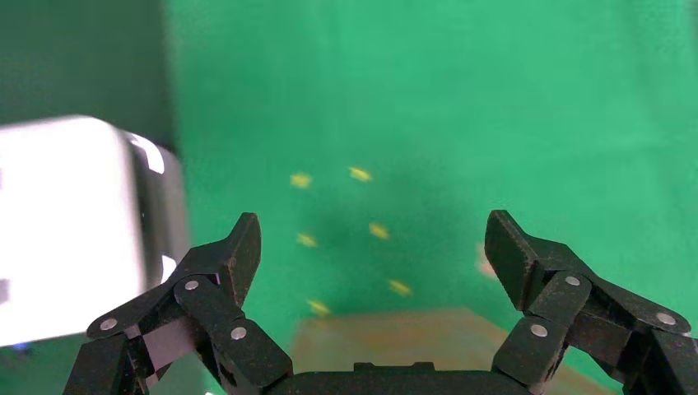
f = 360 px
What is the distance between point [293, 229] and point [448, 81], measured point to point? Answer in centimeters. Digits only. 22.8
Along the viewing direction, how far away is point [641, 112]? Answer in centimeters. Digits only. 37.1
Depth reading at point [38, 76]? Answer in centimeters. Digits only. 40.9
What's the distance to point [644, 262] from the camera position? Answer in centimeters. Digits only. 36.2
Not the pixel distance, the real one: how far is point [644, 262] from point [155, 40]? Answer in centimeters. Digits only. 57.6
